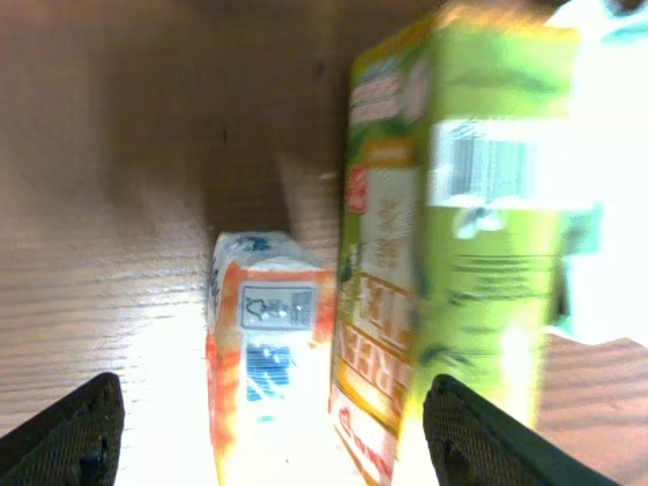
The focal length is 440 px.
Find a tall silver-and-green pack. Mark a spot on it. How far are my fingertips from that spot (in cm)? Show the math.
Where the fingertips would meet: pixel (266, 398), depth: about 9.5 cm
Tall silver-and-green pack: pixel (458, 182), depth: about 9.9 cm
Ahead = object depth - fingertip depth = 9.9 - 9.5 = 0.4 cm
Right of the fingertips: about 4.3 cm
Down from the fingertips: about -4.7 cm
Distance = sqrt(ahead^2 + right^2 + down^2) = sqrt(0.4^2 + 4.3^2 + (-4.7)^2) = 6.4 cm
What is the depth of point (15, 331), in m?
0.147
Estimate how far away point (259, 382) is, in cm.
10.7
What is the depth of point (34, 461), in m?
0.063
